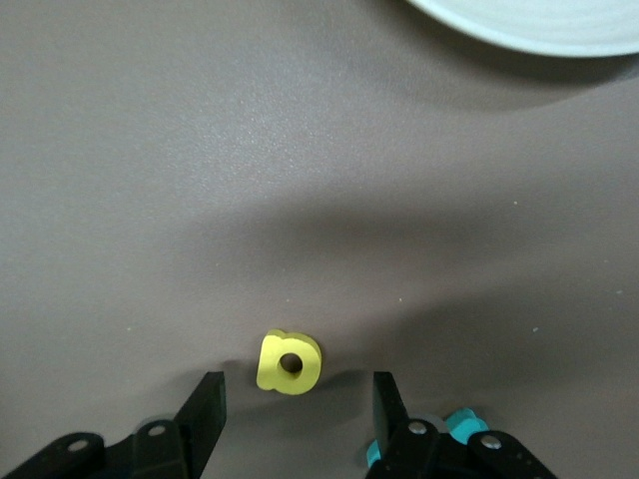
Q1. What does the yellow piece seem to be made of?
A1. It looks like plastic or foam.

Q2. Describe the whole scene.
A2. A plain grey surface fills most of the view, with a small yellow letter-shaped piece lying near two black gripper fingers at the bottom. Something teal is partly hidden behind the right finger. The edge of a pale, round dish-like object shows in the top right corner, and soft shadows fall across the surface.

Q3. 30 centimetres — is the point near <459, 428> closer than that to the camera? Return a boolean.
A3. true

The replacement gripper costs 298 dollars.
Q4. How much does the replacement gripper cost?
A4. It costs 298 dollars.

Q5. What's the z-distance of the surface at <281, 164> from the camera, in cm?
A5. 15.2 centimetres

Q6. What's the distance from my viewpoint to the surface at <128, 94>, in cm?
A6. 14.9 centimetres

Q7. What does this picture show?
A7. It shows a gripper's black fingers over a grey surface, with a small yellow letter-like piece, a partly hidden teal item and the edge of a pale round dish.

